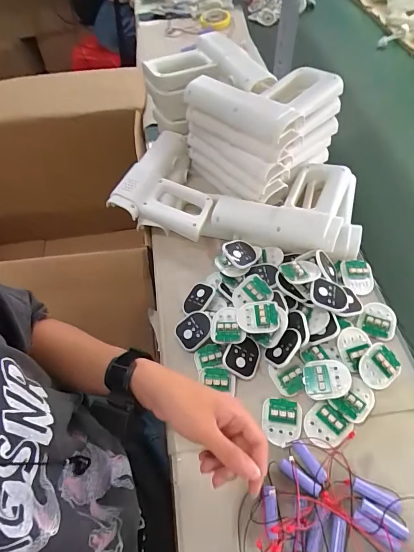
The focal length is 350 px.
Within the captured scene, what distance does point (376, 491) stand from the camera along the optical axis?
1.298 feet

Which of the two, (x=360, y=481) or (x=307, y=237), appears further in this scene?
(x=307, y=237)

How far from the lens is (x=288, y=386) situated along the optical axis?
47.3 centimetres

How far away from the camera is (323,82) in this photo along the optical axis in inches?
22.91

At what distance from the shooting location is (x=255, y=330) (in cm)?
48.4

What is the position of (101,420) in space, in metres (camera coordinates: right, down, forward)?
(-0.118, 0.162, 0.395)

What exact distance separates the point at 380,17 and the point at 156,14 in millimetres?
745

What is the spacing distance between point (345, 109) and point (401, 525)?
3.472ft

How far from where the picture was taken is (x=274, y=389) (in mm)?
477

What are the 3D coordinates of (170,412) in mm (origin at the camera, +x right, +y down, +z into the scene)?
(-38, 140, 361)

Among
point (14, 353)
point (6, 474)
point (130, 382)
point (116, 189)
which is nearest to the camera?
point (6, 474)

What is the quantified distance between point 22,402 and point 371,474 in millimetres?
390

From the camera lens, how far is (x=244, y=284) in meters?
0.527

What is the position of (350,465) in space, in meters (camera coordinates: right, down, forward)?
(0.169, 0.224, 0.416)

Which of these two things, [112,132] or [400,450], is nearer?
[400,450]

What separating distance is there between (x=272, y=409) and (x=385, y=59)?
1092 mm

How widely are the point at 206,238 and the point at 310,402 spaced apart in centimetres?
32.3

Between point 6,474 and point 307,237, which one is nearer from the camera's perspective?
point 6,474

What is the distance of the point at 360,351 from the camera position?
476 millimetres

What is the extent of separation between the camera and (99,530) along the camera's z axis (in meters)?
0.322

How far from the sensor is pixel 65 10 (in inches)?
64.72

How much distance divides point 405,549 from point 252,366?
0.248m

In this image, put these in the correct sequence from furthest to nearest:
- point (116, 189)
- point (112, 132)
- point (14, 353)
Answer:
point (112, 132) → point (116, 189) → point (14, 353)
